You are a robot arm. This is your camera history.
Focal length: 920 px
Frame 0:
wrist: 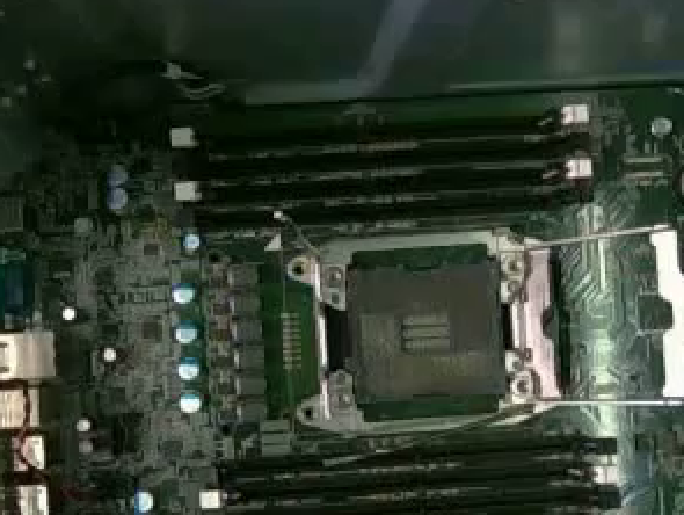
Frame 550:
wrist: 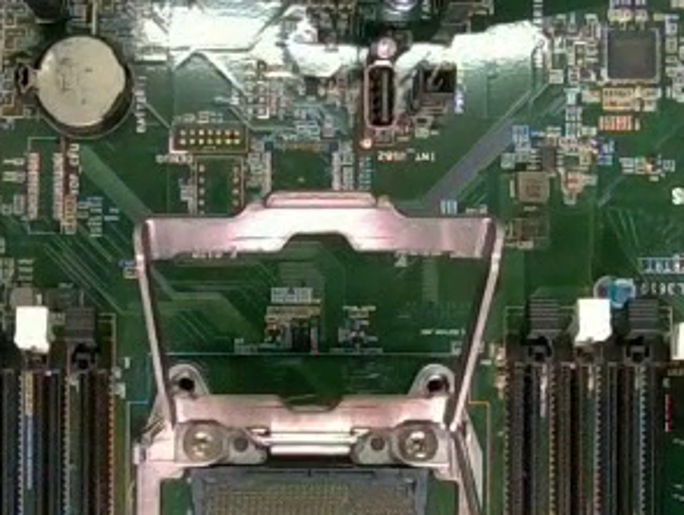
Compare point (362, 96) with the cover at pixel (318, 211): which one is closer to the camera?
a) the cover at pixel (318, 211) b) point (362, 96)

a) the cover at pixel (318, 211)

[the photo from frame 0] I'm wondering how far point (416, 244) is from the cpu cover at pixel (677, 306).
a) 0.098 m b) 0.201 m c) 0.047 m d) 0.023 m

a) 0.098 m

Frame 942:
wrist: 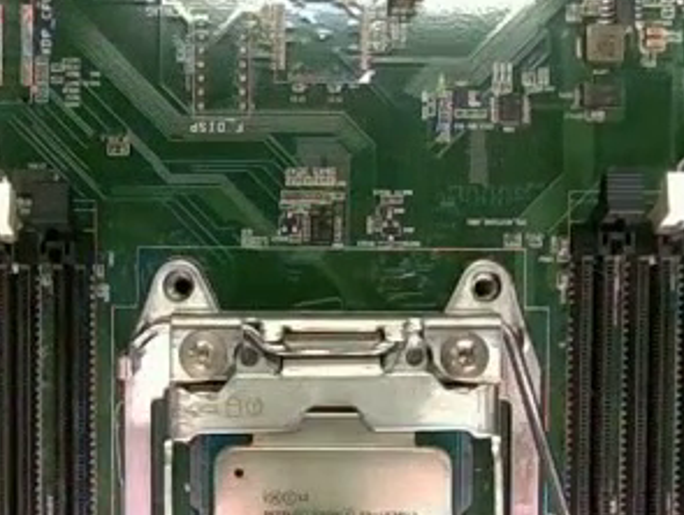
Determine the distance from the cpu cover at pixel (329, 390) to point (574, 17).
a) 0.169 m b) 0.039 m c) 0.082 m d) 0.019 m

c) 0.082 m

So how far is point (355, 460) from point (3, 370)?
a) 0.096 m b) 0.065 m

b) 0.065 m

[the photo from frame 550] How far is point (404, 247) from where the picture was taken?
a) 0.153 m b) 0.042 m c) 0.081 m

a) 0.153 m

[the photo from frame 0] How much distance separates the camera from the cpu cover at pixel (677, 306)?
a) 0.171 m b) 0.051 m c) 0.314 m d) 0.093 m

c) 0.314 m

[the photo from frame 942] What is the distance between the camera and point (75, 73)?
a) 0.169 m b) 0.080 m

a) 0.169 m

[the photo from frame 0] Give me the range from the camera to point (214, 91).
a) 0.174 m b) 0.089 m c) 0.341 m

c) 0.341 m

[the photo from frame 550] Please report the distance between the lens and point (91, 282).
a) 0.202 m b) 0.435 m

a) 0.202 m

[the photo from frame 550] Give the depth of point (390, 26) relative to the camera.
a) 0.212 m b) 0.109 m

a) 0.212 m

